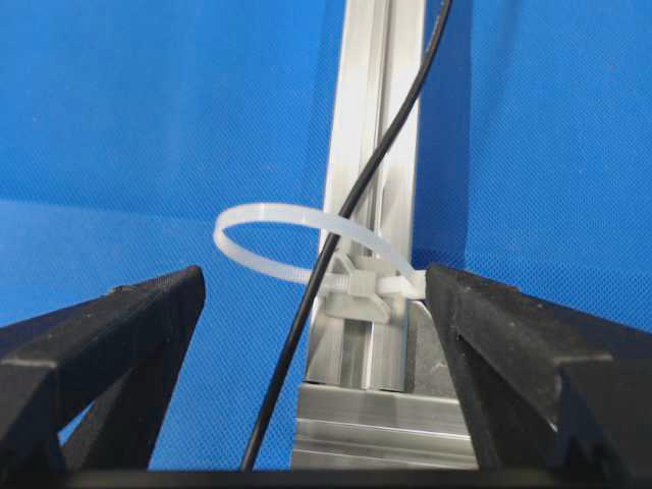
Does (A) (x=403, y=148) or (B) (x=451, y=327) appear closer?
(B) (x=451, y=327)

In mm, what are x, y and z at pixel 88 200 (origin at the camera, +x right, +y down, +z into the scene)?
(-87, -20, 245)

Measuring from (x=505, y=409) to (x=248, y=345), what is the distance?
0.387ft

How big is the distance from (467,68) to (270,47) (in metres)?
0.080

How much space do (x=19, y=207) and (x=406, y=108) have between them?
0.145 metres

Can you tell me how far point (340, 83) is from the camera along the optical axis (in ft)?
0.766

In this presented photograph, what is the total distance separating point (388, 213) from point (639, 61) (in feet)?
0.443

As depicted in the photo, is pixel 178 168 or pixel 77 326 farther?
pixel 178 168

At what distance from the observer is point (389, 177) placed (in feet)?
0.715

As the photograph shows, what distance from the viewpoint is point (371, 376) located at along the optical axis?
193mm

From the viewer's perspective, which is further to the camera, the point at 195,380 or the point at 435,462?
the point at 195,380

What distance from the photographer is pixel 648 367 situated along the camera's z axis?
0.090 m

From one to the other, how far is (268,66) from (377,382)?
141mm

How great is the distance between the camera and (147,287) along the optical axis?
13.2cm

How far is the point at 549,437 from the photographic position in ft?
0.382

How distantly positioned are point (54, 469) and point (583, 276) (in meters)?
0.192

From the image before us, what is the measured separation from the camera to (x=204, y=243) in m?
0.239

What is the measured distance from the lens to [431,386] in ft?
0.639

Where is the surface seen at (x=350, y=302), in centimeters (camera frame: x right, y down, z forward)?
(0.9, 1.4, 19.6)

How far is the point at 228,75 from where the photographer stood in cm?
26.6

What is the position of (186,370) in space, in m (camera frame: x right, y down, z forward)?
(-0.045, 0.039, 0.222)

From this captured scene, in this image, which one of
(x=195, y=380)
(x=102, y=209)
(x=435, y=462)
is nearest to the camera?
(x=435, y=462)

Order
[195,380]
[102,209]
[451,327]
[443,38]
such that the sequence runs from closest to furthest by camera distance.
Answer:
[451,327]
[195,380]
[102,209]
[443,38]
